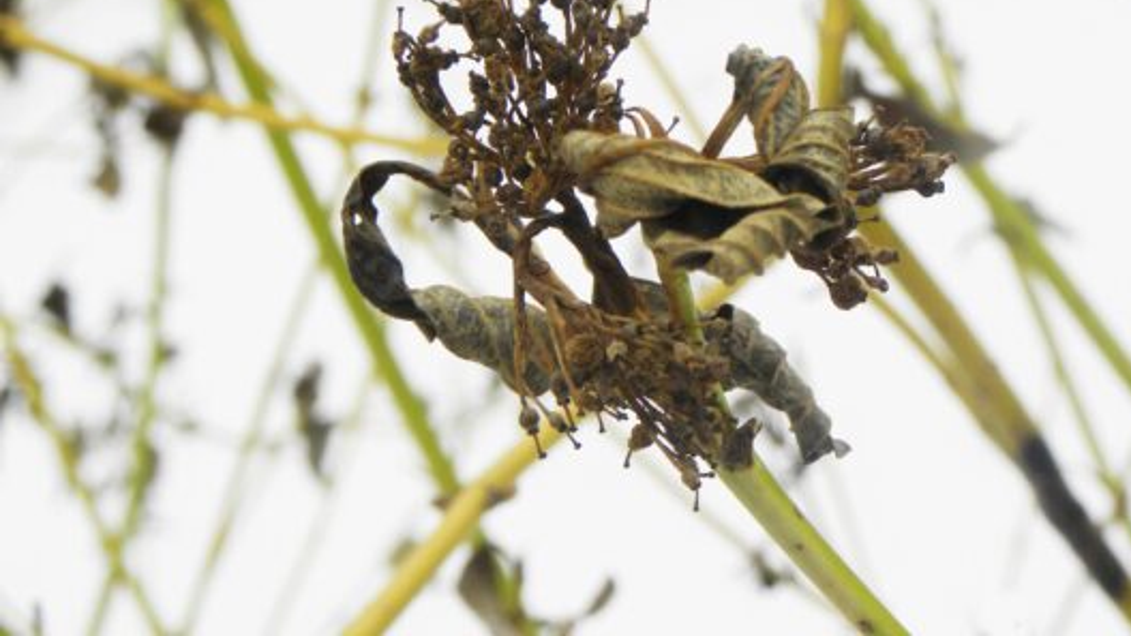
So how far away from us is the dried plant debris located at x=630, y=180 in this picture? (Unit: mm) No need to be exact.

about 286 mm

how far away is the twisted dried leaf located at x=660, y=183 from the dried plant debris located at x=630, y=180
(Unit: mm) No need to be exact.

about 4 mm

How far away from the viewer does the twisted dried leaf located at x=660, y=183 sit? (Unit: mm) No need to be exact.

about 285 mm

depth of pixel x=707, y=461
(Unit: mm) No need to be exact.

about 311 mm

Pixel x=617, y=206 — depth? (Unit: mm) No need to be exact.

about 287 mm

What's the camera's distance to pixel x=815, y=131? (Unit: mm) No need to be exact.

about 297 mm

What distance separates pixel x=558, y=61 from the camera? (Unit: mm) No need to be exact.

about 299 mm

